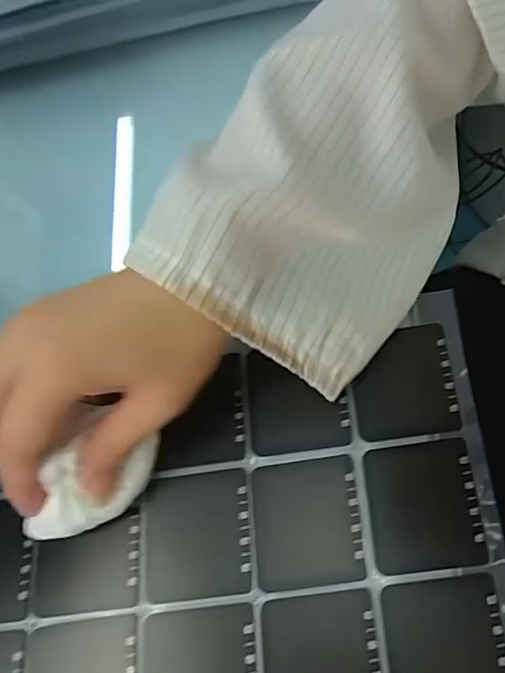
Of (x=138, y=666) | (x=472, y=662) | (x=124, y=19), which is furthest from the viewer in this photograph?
(x=124, y=19)

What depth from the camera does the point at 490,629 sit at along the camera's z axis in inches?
8.06

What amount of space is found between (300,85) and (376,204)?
0.06 m

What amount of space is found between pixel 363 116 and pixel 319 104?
20mm

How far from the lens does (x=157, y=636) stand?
24.3 centimetres

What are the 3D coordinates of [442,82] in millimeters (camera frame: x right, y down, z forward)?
(95, -126, 251)

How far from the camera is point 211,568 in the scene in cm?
24.6

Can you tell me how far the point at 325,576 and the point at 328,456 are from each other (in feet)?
0.17

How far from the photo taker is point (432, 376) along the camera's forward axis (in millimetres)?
249

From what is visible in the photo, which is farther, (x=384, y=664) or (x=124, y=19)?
(x=124, y=19)

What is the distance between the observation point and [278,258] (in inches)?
8.92

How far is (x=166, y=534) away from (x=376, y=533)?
0.324 ft

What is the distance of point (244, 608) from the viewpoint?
236 mm

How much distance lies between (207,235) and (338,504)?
133 mm

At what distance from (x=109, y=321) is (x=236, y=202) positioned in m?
0.07

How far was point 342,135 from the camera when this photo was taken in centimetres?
23.0

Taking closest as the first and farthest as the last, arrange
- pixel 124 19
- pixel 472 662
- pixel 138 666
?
1. pixel 472 662
2. pixel 138 666
3. pixel 124 19

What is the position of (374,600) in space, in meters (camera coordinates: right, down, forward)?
(0.054, 0.115, 0.221)

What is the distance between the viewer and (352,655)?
216mm

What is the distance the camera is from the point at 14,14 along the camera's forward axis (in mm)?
362

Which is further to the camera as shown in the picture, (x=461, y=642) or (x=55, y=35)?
(x=55, y=35)

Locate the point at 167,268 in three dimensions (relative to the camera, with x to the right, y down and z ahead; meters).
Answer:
(-0.031, -0.026, 0.218)
